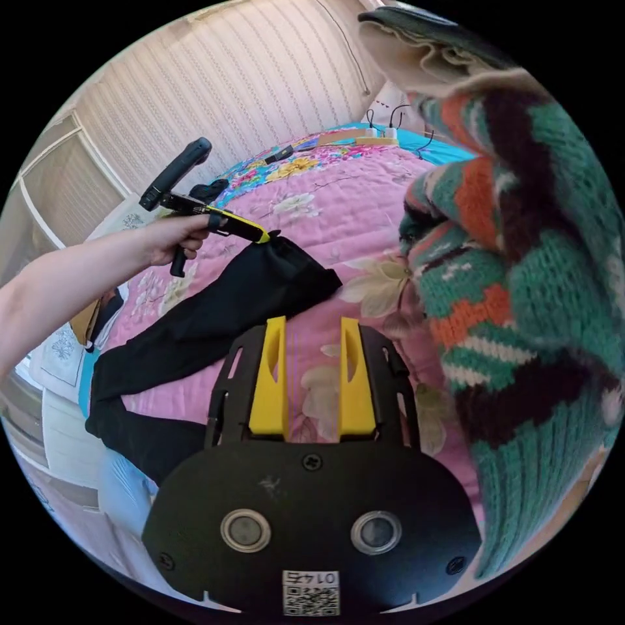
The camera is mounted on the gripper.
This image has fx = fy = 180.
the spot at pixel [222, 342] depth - 24.1cm.
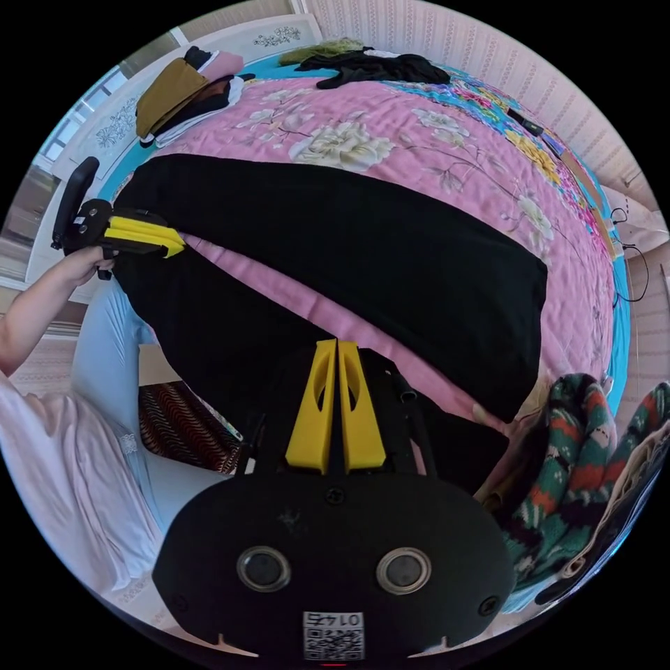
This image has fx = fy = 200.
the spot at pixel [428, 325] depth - 20.6cm.
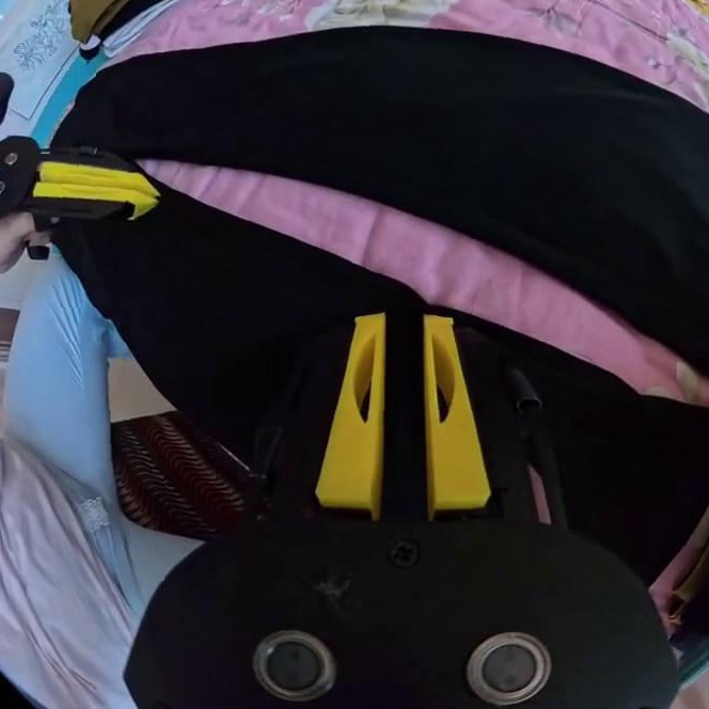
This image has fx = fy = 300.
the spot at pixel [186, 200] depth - 23.6cm.
